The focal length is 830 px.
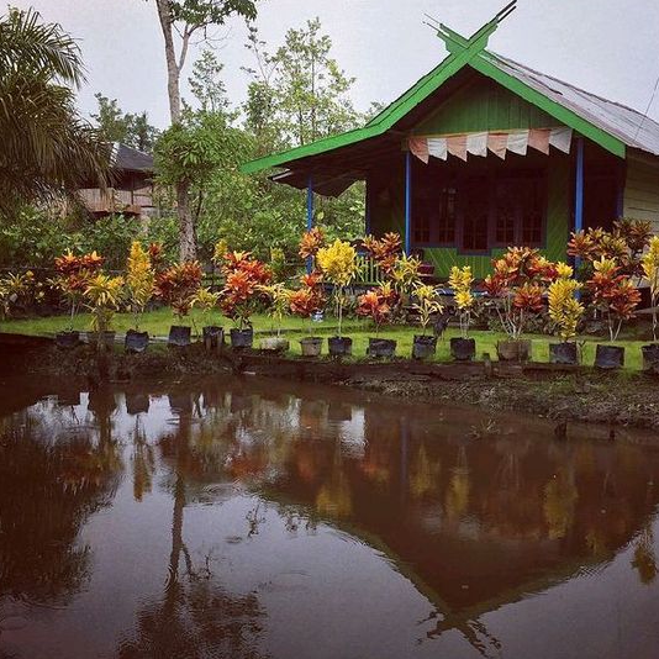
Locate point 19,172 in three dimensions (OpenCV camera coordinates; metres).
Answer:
(-4.08, -2.07, 11.02)

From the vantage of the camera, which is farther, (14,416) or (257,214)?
(257,214)

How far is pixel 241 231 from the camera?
69.7 ft

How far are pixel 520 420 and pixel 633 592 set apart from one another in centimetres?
399

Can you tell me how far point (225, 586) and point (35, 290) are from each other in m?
13.7

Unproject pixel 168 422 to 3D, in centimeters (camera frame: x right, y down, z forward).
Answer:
(-160, 93, 833)

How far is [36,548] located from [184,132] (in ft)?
48.8

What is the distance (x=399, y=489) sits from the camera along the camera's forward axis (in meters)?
6.10

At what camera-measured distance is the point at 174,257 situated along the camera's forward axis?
853 inches

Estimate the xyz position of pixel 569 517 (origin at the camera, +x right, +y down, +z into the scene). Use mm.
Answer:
(1574, 1234, 5413)

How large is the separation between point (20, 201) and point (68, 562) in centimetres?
789

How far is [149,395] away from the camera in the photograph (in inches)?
384

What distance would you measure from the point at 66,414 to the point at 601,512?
5.60m

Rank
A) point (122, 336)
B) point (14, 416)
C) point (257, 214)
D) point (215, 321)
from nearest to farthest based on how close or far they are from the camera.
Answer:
point (14, 416), point (122, 336), point (215, 321), point (257, 214)

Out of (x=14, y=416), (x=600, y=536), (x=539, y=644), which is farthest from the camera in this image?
(x=14, y=416)

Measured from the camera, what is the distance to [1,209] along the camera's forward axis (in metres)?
11.1

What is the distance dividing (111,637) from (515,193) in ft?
44.6

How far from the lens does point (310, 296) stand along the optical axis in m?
11.0

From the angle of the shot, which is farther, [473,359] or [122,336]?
[122,336]

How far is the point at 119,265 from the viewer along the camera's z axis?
64.5 ft

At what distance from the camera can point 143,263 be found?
1183 centimetres

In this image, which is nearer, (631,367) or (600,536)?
(600,536)

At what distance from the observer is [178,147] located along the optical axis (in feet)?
60.7
